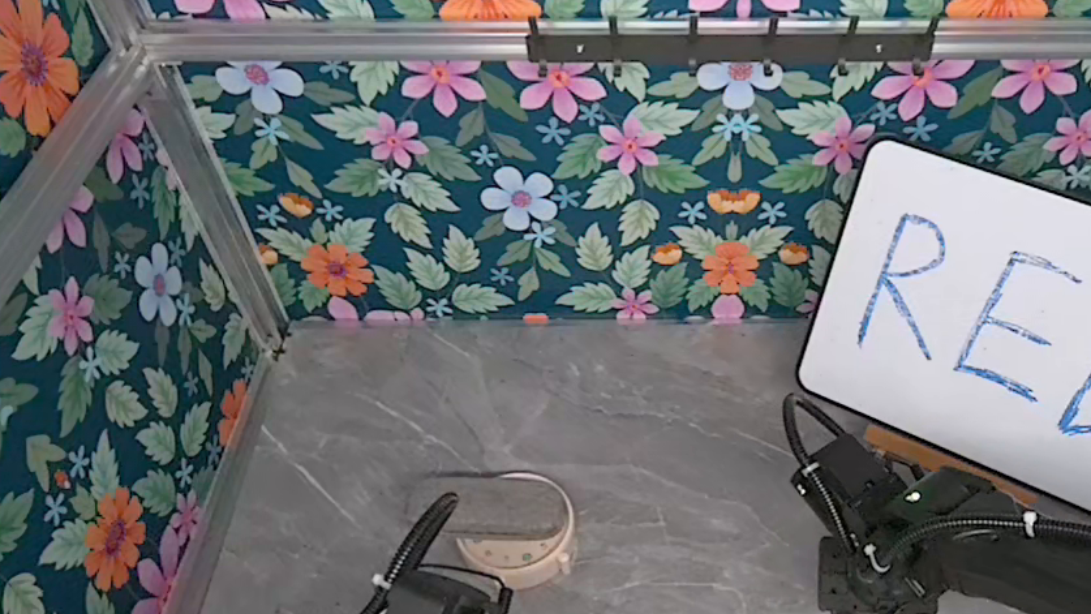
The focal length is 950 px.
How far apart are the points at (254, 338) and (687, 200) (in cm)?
59.4
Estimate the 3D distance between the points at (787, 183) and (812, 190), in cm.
3.0
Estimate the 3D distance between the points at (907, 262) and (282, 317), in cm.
81.0
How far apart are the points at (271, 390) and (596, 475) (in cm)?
46.2
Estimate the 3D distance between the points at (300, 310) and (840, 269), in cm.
71.0
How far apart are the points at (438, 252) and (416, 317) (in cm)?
12.1
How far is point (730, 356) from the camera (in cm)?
120.3
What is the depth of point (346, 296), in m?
1.236
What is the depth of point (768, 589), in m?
0.988
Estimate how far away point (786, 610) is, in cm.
97.7
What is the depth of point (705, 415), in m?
1.141
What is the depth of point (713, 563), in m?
1.012
